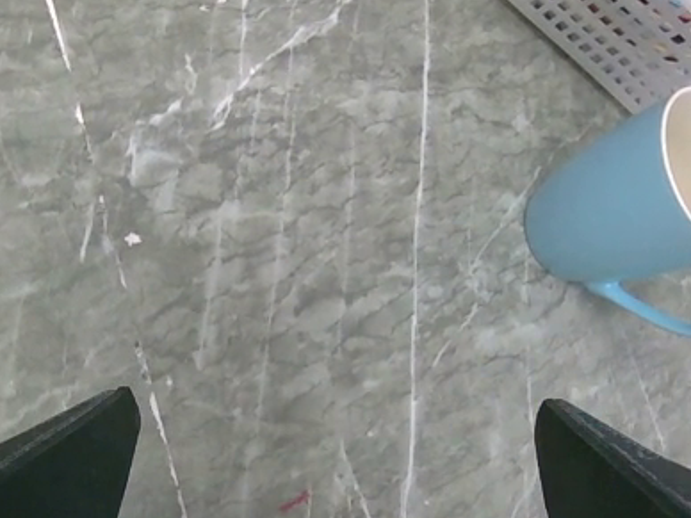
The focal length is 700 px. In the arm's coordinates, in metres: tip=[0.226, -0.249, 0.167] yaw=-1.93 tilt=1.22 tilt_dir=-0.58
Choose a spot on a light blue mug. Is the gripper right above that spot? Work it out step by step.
Light blue mug: at (670, 194)
Going straight down, the gripper lands at: (147, 460)
Gap right in the picture ≈ 0.188 m
Gap up in the picture ≈ 0.120 m
Picture right, in the arm's axes = (cos(yaw), sin(yaw)) = (cos(-1.93), sin(-1.93)) = (-0.352, -0.936)
Picture up, in the arm's axes = (-sin(yaw), cos(yaw)) = (0.936, -0.352)
Move = gap right × picture right + gap up × picture up = 0.188 × (-0.352, -0.936) + 0.120 × (0.936, -0.352) = (0.046, -0.218) m
Goal = tip + move = (0.226, -0.249) + (0.046, -0.218) = (0.272, -0.467) m
Length of the move = √(0.046² + (-0.218)²) = 0.223 m
Lined up (within 0.02 m)? 0.223 ≥ 0.02, so no
